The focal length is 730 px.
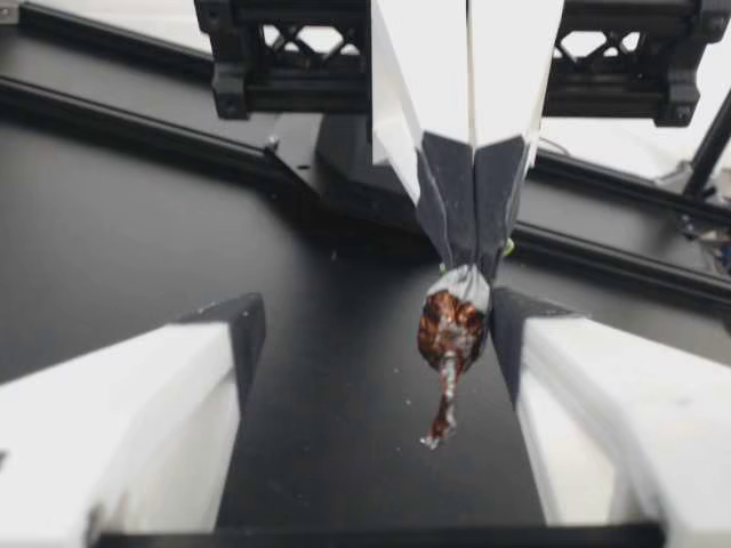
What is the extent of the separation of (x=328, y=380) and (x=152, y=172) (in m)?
0.240

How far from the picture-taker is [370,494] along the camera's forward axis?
364 mm

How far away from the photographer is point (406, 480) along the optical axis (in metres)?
0.377

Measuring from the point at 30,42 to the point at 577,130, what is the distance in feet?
1.825

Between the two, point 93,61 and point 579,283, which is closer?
point 579,283

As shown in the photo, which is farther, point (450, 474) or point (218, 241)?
point (218, 241)

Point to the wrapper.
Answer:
(454, 325)

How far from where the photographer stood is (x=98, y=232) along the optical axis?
1.579 feet

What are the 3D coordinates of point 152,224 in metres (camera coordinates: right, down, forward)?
(-0.163, -0.032, 0.503)

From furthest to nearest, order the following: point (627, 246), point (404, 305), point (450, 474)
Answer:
point (627, 246), point (404, 305), point (450, 474)

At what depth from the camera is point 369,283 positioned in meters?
0.508

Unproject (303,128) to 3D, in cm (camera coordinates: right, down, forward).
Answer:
(-7.1, -11.9, 61.2)

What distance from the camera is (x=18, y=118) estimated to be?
0.570m

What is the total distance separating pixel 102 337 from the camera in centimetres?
40.7

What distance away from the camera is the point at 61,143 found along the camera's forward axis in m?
0.555

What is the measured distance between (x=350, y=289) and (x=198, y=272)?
10.1 centimetres

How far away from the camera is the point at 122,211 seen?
1.660 ft

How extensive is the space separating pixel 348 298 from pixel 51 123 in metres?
0.287
